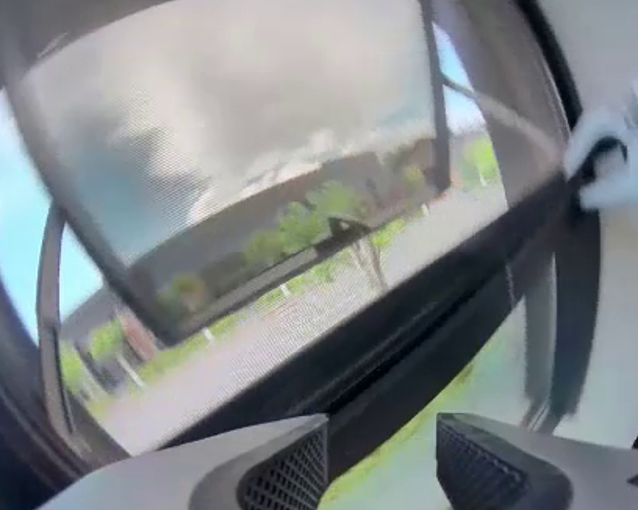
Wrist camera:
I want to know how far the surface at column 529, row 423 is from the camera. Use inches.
19
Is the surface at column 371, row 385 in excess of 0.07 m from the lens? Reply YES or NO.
YES.
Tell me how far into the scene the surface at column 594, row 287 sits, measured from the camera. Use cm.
34
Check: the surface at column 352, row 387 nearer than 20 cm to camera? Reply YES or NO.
YES.
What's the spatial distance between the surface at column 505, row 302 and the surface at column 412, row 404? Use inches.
7
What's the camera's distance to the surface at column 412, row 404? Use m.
0.17
